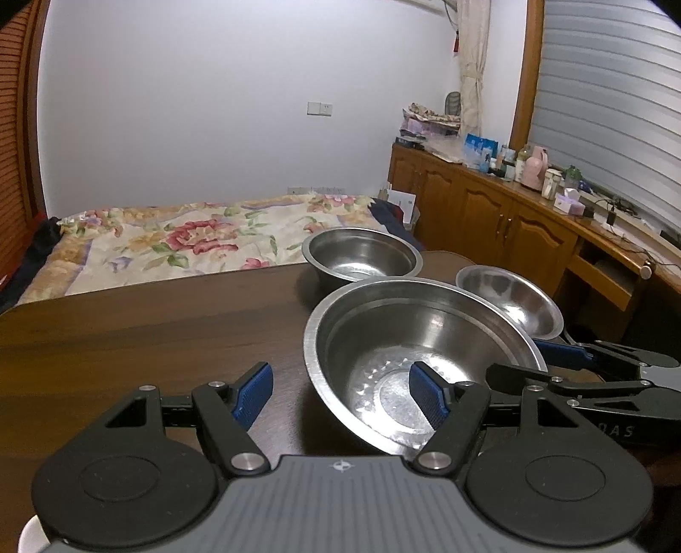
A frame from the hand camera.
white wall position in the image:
x=192, y=106
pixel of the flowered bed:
x=192, y=243
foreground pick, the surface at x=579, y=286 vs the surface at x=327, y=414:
The surface at x=327, y=414
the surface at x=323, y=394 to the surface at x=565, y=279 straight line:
1269mm
